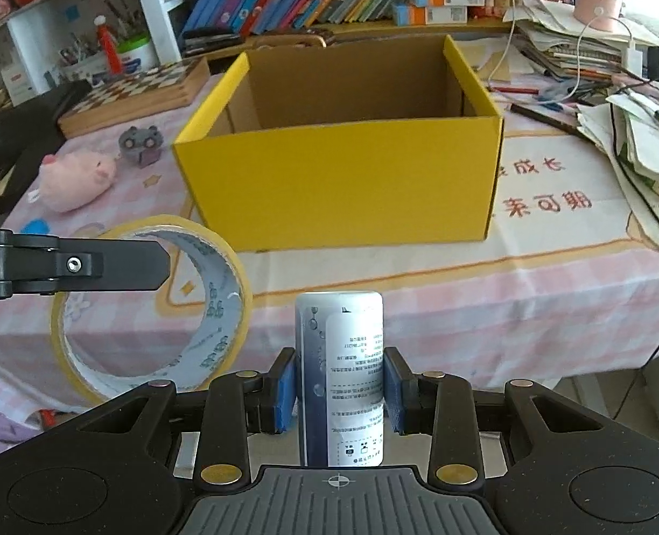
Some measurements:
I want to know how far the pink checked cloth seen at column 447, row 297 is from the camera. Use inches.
11.6 inches.
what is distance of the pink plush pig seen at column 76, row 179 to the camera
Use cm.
Maybe 41.8 centimetres.
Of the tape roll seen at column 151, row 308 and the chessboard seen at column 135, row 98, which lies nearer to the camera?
The tape roll is closest.
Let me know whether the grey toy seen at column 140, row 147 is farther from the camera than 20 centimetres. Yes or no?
Yes.
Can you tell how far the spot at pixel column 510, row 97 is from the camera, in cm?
It's 49.6 centimetres away.
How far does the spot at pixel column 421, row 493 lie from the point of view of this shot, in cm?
The camera is 5.1 centimetres from the spot at pixel column 421, row 493.
